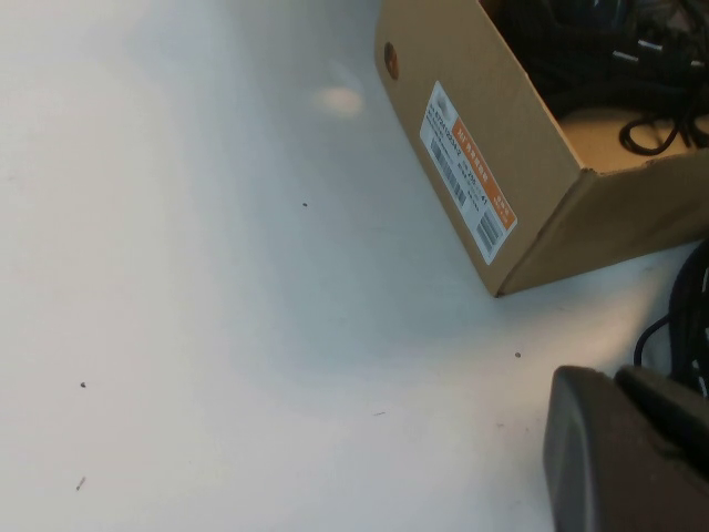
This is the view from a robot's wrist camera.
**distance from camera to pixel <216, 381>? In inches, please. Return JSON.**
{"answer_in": 14.5}

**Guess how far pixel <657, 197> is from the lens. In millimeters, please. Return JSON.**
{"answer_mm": 360}

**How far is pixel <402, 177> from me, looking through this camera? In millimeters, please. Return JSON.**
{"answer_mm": 456}

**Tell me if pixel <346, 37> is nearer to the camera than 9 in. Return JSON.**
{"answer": false}

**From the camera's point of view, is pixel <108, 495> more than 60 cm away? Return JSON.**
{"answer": false}

